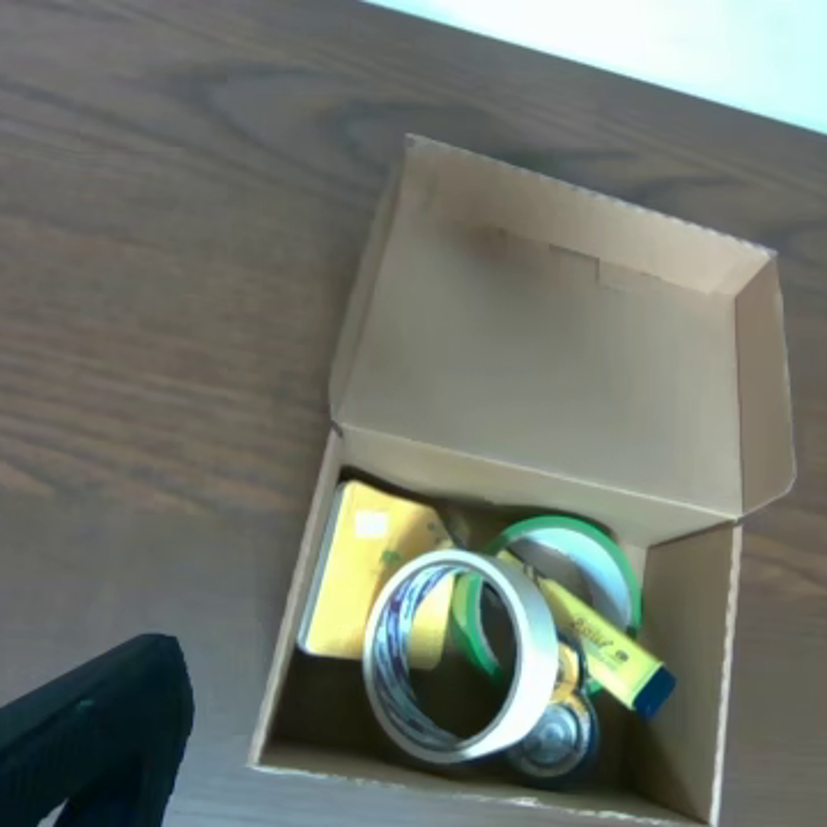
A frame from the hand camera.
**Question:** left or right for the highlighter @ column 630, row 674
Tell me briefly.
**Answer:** For the highlighter @ column 630, row 674, it's right.

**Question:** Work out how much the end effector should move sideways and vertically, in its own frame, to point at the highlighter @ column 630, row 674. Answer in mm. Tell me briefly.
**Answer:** It's 48 mm to the right and 188 mm down.

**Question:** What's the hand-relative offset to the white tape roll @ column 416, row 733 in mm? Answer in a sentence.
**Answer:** Head 48 mm to the left, 198 mm down and 161 mm forward.

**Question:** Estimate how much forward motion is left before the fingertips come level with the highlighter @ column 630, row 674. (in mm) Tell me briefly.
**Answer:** Still 186 mm.

